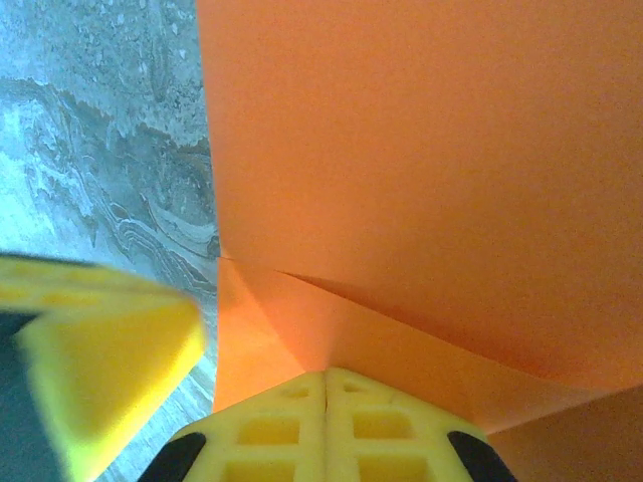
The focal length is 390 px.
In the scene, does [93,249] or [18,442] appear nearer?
[18,442]

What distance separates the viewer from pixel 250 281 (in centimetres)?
10.5

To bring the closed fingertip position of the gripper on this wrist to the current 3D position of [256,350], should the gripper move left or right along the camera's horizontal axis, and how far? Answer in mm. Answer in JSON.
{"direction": "left", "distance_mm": 20}

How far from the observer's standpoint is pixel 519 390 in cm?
6.2

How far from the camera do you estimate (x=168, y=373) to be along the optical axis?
9.1 cm

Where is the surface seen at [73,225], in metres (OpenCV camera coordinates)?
(-0.126, -0.008, 0.197)

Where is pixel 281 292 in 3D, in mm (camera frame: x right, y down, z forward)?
(-10, 13, 98)

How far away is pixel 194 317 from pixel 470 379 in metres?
0.067

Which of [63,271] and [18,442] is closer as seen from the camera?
[18,442]

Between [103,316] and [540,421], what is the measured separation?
8.1 cm

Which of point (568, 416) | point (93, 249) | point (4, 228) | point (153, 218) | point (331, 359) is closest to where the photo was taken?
point (568, 416)

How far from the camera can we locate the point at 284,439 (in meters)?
0.072

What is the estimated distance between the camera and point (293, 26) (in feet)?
0.254

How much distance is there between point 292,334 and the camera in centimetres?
9.8

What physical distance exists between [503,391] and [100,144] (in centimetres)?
15.9

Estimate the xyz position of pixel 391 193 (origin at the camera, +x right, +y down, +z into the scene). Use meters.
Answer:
(0.012, -0.009, 0.071)

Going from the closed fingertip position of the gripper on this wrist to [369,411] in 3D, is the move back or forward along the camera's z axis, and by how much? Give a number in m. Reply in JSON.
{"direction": "back", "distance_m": 0.022}

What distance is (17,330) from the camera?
6.7cm

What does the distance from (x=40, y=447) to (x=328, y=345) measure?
0.190ft

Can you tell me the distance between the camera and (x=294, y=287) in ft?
0.308

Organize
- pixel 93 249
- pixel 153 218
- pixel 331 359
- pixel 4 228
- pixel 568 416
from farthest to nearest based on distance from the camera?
pixel 4 228
pixel 93 249
pixel 153 218
pixel 331 359
pixel 568 416

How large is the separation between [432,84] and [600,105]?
23mm

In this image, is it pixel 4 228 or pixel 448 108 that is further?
pixel 4 228

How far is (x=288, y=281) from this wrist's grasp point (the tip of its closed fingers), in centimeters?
2.7

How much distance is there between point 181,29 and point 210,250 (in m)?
0.060

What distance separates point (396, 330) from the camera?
76 millimetres

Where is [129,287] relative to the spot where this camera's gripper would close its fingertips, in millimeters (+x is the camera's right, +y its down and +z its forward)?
(-50, -24, 5)
